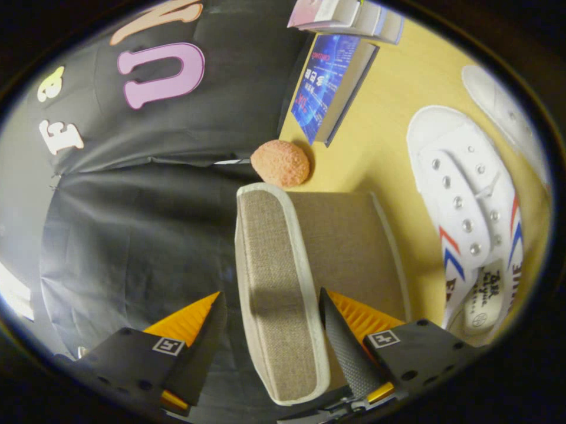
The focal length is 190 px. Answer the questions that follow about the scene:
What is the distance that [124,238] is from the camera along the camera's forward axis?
56.6cm

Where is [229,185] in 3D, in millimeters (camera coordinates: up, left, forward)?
(125, 220, 765)

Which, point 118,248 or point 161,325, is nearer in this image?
point 161,325

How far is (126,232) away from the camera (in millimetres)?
578

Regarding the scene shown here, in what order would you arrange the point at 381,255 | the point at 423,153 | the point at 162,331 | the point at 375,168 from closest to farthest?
the point at 162,331 < the point at 423,153 < the point at 381,255 < the point at 375,168

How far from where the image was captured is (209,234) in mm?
657

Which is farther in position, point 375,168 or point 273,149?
point 273,149

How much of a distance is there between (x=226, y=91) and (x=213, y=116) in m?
0.130

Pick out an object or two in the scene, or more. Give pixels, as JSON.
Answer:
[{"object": "box lid", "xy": [279, 283]}]

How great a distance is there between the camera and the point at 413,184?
0.182 metres

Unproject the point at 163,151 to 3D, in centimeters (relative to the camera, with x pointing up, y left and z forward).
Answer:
(31.8, 52.3, 69.6)

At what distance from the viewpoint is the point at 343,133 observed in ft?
0.996

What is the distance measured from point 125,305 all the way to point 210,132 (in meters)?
0.836

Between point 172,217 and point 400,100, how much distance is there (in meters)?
0.774

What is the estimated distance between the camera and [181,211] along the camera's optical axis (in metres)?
0.677

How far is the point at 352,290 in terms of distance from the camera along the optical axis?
6.30 inches

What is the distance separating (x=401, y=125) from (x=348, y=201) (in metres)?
0.135

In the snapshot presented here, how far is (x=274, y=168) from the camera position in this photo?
0.421 meters
